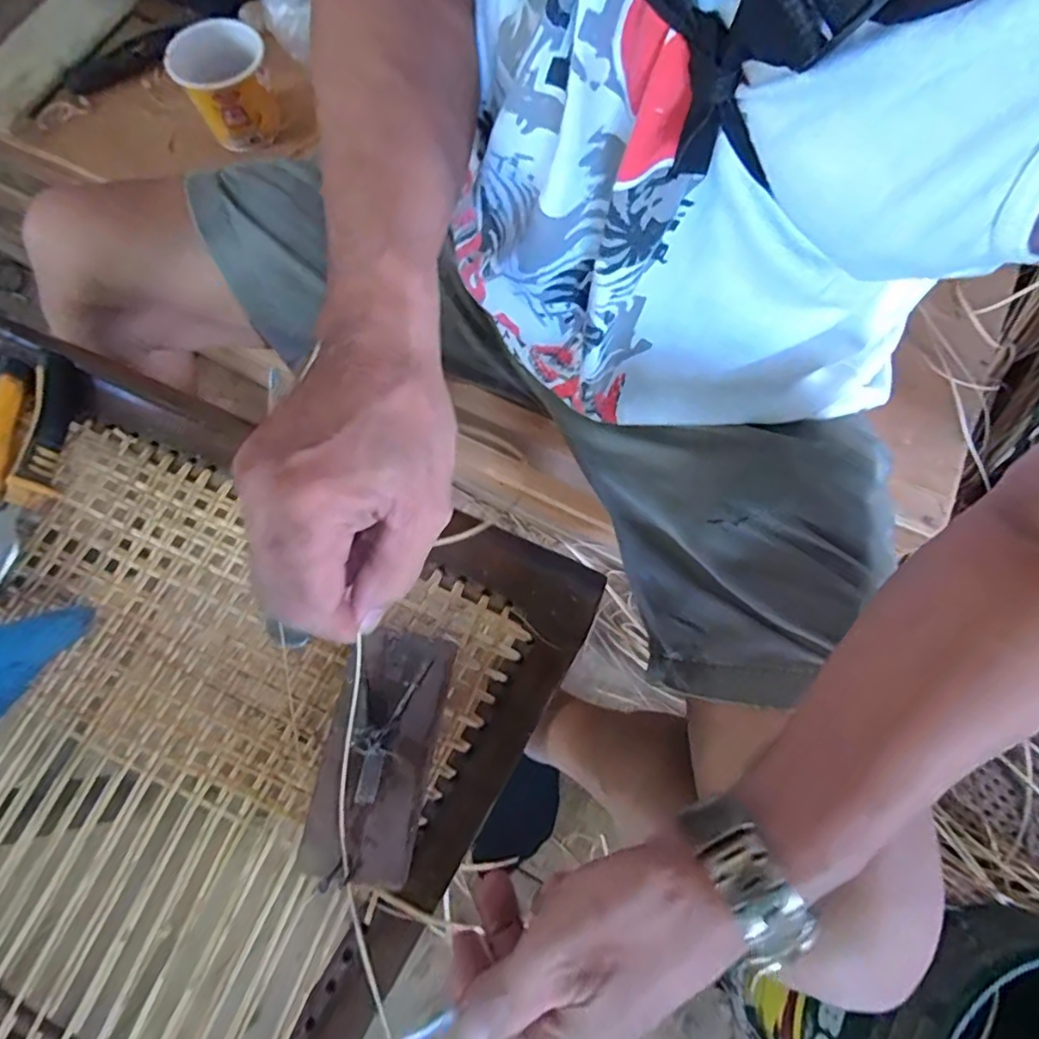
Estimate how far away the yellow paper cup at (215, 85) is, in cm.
60.5
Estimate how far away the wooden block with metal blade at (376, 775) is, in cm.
32.4
